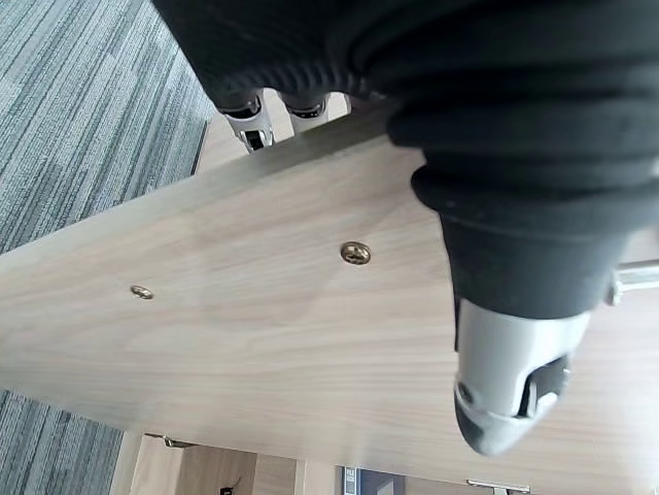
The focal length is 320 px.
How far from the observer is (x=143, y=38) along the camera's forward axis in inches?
32.98

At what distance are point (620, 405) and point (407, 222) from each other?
6.98 inches

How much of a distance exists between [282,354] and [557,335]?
154 mm

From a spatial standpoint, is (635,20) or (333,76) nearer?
(635,20)

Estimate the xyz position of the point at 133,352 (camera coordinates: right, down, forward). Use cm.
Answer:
(-14.8, 6.3, 23.4)

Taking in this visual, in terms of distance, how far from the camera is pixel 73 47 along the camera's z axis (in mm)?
691

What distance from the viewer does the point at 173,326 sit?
189 millimetres

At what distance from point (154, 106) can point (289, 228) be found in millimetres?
954

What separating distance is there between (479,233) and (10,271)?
0.23 m

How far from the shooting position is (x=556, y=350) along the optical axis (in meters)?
0.07

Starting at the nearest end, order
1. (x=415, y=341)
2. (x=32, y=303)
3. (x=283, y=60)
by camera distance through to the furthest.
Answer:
1. (x=283, y=60)
2. (x=415, y=341)
3. (x=32, y=303)

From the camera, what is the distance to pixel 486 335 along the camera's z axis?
0.08 m

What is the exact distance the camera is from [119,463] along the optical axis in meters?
0.65

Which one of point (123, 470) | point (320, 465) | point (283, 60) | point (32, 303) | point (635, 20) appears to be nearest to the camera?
point (635, 20)

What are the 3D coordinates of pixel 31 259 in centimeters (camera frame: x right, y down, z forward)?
(-15.1, -0.3, 15.9)

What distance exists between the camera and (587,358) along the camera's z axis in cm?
14.0

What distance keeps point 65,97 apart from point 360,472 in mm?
932

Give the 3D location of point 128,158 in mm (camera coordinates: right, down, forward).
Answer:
(-493, -253, 761)

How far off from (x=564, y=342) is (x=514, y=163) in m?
0.04

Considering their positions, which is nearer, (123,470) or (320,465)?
(320,465)

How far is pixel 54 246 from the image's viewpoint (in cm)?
15.0

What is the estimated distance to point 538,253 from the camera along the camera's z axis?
6.1cm

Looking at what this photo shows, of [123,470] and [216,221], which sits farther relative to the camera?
[123,470]
